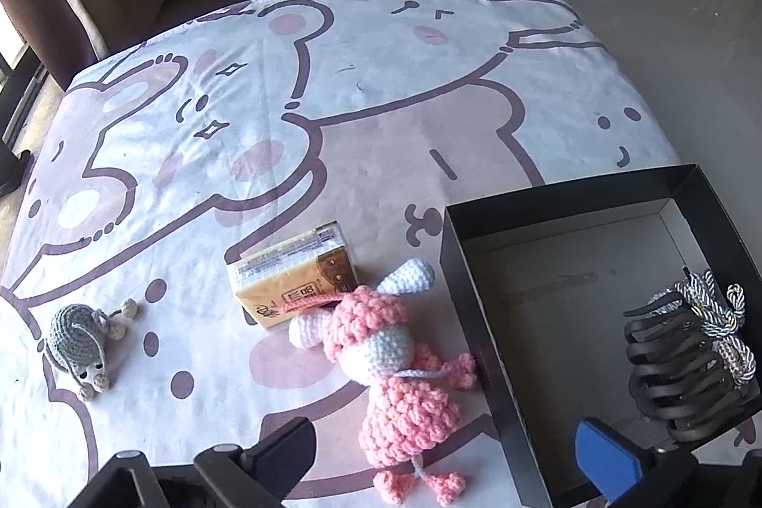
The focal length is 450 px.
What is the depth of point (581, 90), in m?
0.395
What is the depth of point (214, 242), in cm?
31.3
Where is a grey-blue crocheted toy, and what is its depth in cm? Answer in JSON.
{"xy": [79, 330], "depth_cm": 24.4}
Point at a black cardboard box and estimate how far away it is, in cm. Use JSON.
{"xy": [544, 268], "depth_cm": 31.5}
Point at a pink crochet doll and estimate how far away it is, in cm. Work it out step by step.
Pixel: (365, 335)
Edge pixels: (355, 290), (451, 503)
Apparent size = √((451 - 355)² + (503 - 290)²) = 234 px
True size ≈ 13.7 cm
Distance from the camera = focal length · true size / apparent size = 450 · 13.7 / 234 = 26.3 cm
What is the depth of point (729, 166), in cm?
61.0
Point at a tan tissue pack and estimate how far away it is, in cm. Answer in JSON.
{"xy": [312, 262], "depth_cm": 25.2}
